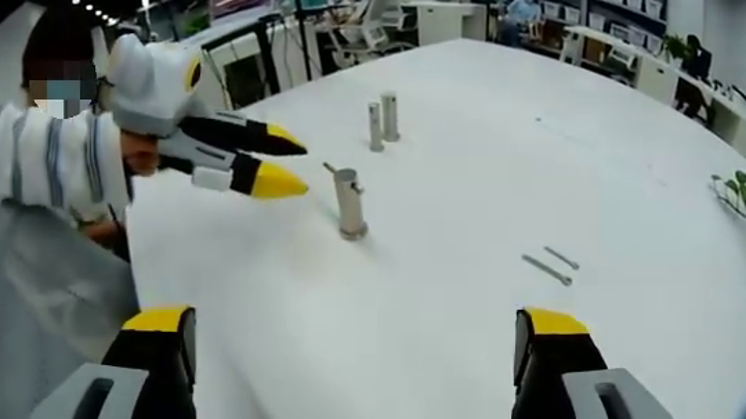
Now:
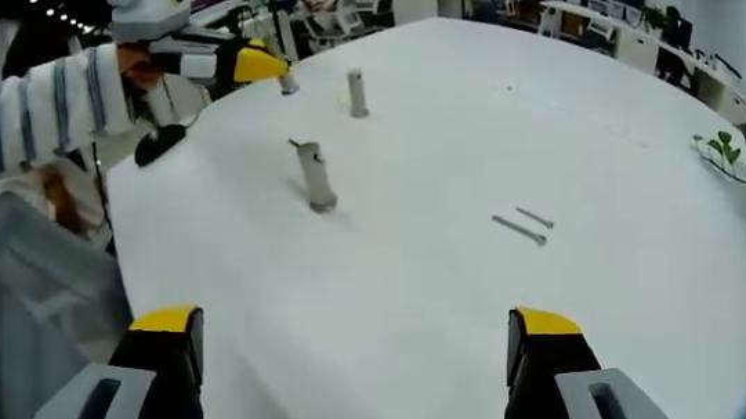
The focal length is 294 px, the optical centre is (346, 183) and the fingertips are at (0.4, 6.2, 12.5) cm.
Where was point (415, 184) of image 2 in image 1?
[446, 218]
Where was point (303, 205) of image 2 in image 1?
[333, 231]
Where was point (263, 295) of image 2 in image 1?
[286, 321]
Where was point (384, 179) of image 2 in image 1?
[416, 210]
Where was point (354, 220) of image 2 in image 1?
[383, 251]
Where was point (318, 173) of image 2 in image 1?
[352, 201]
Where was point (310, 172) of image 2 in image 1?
[344, 199]
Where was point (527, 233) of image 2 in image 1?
[555, 274]
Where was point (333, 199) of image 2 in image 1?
[364, 228]
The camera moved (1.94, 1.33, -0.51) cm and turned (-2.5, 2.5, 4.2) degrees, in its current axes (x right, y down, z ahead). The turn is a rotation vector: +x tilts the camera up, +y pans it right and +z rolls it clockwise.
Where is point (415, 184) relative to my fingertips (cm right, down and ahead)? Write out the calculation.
Same point in image 1: (446, 218)
Lens distortion: too large to triangulate
Depth ≈ 28.1 cm
Right of the camera = (x − centre x) × depth / focal length = (415 − 346) × 28.1 / 294 = 6.6 cm
Down from the camera = (y − centre y) × depth / focal length = (184 − 183) × 28.1 / 294 = 0.1 cm
Offset = (right, down, depth) − fingertips = (6.6, 0.1, 28.1) − (0.4, 6.2, 12.5) = (6.2, -6.1, 15.6) cm
If I closed now, would that point be between the fingertips? no
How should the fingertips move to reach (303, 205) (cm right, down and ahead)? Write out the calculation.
Same point in image 1: (333, 231)
Lens distortion: small
With the camera's turn undone = (333, 231) rotated by (2.5, -2.5, -4.2) degrees = (323, 219)
Parallax in x = 323 − 303 = 20 px
Pixels from centre = 323 − 346 = -23 px
Depth = (focal length × move right − pixels from centre × move ahead) / parallax = (294 × 1.94 − (-23) × (-0.51)) / 20 = (570.36 − 11.73) / 20 = 558.63 / 20 = 27.9 cm
Right of the camera = (x − centre x) × depth / focal length = (303 − 346) × 27.9 / 294 = -4.1 cm
Down from the camera = (y − centre y) × depth / focal length = (205 − 183) × 27.9 / 294 = 2.1 cm
Offset = (right, down, depth) − fingertips = (-4.1, 2.1, 27.9) − (0.4, 6.2, 12.5) = (-4.5, -4.1, 15.4) cm
If I closed now, would that point be between the fingertips? no
